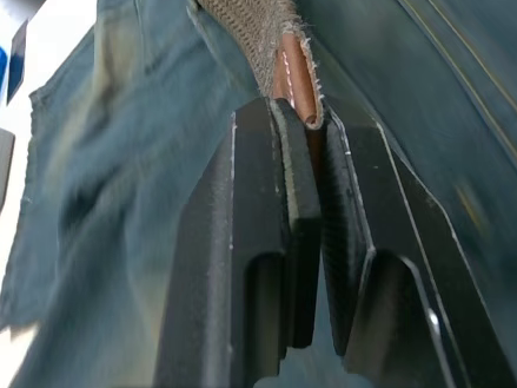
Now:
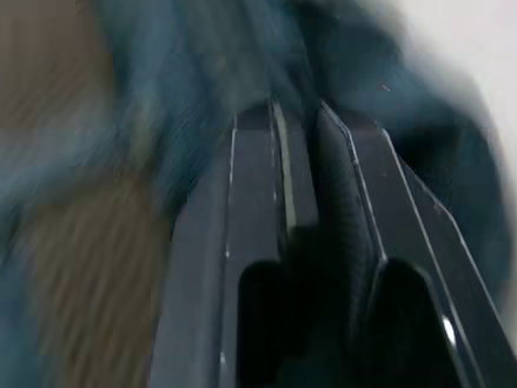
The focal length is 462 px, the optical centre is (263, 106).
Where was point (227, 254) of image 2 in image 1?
on the gripper
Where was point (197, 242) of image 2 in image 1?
on the gripper
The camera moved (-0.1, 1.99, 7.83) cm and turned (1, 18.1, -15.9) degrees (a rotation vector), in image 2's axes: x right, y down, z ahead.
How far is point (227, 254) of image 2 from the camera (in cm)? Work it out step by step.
In image 1: it moves with the camera, so can't triangulate
Estimated depth: about 5.5 cm
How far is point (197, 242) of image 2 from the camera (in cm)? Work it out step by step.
In image 1: it moves with the camera, so can't triangulate
Estimated depth: about 5.8 cm
